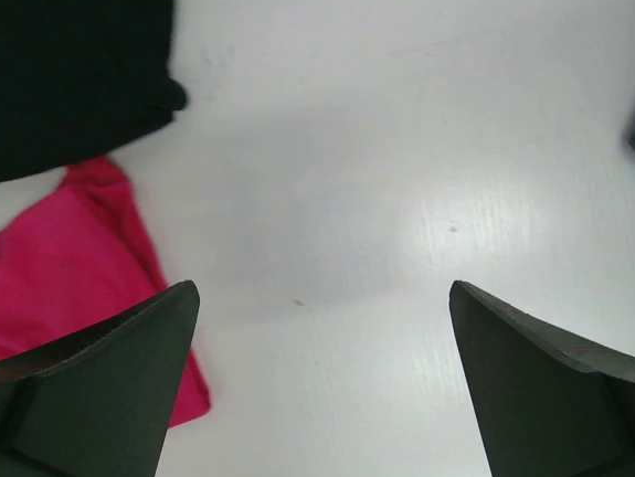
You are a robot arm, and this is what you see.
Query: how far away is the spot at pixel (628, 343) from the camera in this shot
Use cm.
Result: It's 32.5 cm away.
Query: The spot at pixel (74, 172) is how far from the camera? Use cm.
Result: About 33.7 cm.
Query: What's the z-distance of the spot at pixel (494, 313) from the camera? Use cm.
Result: Depth: 11.2 cm.
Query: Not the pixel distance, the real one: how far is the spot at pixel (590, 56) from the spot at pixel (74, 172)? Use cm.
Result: It's about 39.8 cm.
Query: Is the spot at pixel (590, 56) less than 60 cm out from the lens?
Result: Yes
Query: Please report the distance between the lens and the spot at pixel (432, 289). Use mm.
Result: I'd estimate 337 mm.
